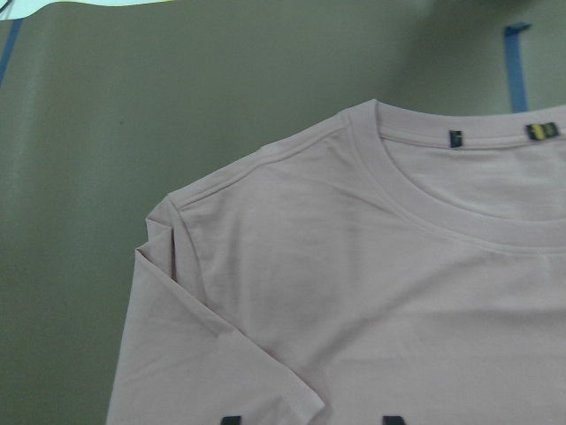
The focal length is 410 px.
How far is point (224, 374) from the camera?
0.238 m

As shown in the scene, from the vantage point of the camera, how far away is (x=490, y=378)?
0.714 feet

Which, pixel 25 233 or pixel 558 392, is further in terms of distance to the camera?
pixel 25 233

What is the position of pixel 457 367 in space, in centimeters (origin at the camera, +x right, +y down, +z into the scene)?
(9.4, 8.2, 22.2)

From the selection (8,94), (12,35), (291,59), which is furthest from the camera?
(12,35)

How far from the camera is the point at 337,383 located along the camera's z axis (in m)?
0.228

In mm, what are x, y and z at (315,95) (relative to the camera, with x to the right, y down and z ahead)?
(23, -85, 292)

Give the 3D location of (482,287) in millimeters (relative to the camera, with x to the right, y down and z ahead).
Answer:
(113, 41, 233)

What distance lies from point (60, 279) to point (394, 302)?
0.708 ft

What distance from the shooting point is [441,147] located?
26.5 centimetres

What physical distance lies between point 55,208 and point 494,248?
0.291 metres

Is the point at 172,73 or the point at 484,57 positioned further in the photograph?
the point at 172,73

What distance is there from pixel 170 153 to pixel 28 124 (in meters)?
0.125

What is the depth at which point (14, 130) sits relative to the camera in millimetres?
322

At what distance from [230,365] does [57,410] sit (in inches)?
4.30

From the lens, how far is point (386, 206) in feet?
0.844

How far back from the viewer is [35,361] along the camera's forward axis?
257 millimetres

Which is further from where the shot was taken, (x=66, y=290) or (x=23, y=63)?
(x=23, y=63)

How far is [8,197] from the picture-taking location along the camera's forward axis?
30.2 centimetres

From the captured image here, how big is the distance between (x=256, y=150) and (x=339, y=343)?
0.450ft

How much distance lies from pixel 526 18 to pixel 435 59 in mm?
71

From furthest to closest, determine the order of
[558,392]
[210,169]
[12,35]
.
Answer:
1. [12,35]
2. [210,169]
3. [558,392]

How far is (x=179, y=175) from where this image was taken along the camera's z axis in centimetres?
28.7
